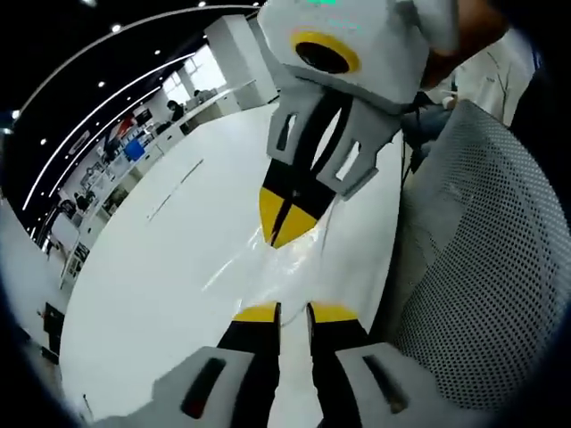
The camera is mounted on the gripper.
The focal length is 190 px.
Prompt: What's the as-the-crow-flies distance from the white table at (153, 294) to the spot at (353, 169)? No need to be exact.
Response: My estimate is 15 inches.

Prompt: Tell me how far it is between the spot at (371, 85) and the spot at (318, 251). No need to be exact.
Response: About 8 inches apart.

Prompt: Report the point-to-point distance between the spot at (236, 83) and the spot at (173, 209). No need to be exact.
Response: approx 172 inches

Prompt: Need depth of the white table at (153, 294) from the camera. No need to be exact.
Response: Roughly 10 inches.

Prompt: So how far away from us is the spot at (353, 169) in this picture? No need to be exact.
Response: Estimated at 4 inches.

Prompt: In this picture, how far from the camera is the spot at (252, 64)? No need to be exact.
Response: Somewhere near 120 inches.

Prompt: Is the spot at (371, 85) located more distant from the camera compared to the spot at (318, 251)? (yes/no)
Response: no

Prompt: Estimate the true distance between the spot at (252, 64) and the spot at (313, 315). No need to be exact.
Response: My estimate is 178 inches.

